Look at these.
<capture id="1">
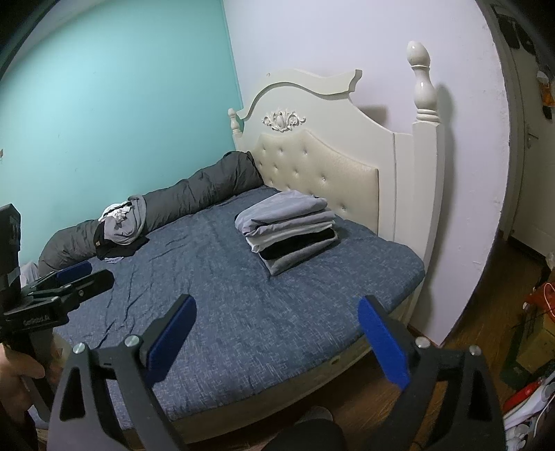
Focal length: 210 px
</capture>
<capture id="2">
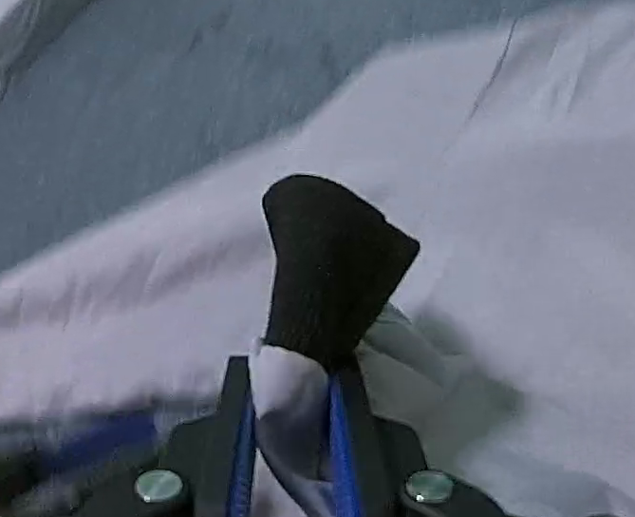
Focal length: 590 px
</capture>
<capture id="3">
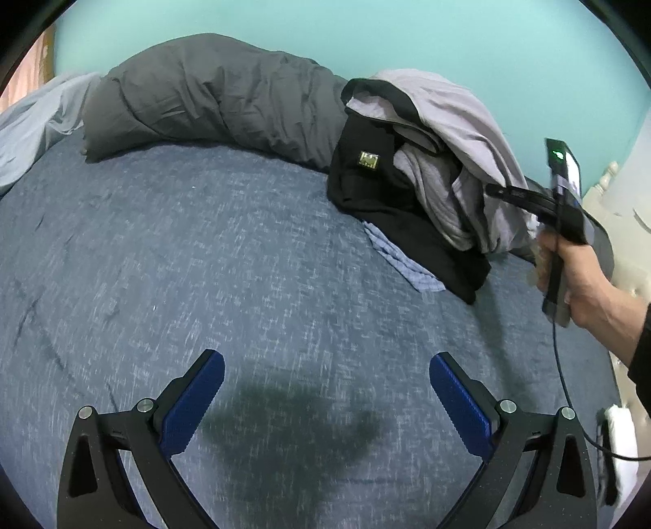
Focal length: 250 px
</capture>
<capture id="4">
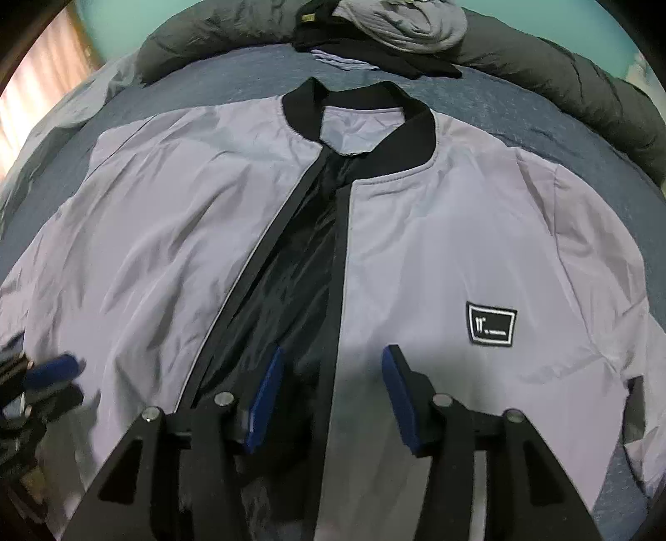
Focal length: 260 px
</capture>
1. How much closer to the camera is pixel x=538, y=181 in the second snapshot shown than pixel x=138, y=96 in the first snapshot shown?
79.4 cm
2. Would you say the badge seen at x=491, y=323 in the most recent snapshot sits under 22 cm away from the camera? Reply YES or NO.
YES
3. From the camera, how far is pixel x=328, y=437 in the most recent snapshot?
10.6 cm
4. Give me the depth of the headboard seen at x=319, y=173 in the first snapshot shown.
78.9 cm
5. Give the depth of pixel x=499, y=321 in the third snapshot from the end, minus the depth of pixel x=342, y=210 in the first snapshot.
-57.1 cm
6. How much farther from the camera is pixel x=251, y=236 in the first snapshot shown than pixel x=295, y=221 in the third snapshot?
17.8 cm
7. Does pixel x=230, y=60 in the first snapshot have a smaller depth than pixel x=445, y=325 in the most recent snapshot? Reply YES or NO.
NO
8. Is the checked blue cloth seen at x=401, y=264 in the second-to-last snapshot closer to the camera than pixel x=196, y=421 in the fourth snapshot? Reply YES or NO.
NO
